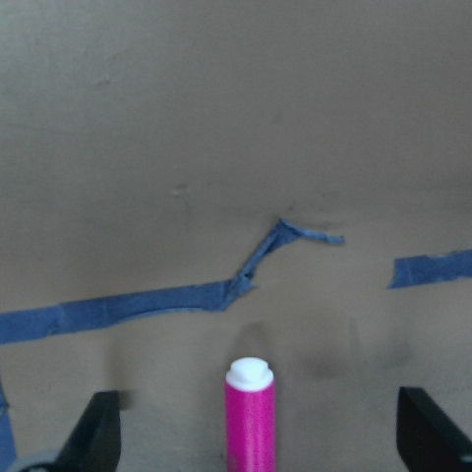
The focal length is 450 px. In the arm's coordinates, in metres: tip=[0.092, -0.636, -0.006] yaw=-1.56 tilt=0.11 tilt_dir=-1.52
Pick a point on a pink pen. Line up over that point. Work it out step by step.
Pink pen: pixel (250, 417)
Spot straight below the gripper: (256, 403)
Gap right in the picture ≈ -0.005 m
Gap up in the picture ≈ 0.004 m
Picture right, in the arm's axes = (cos(yaw), sin(yaw)) = (cos(-1.56), sin(-1.56)) = (0.011, -1.000)
Picture up, in the arm's axes = (-sin(yaw), cos(yaw)) = (1.000, 0.011)
Move = gap right × picture right + gap up × picture up = -0.005 × (0.011, -1.000) + 0.004 × (1.000, 0.011) = (0.004, 0.005) m
New position = tip + move = (0.092, -0.636) + (0.004, 0.005) = (0.096, -0.631) m
Distance to move = √(0.004² + 0.005²) = 0.006 m
Lined up already (within 0.02 m)? 0.006 < 0.02, so yes
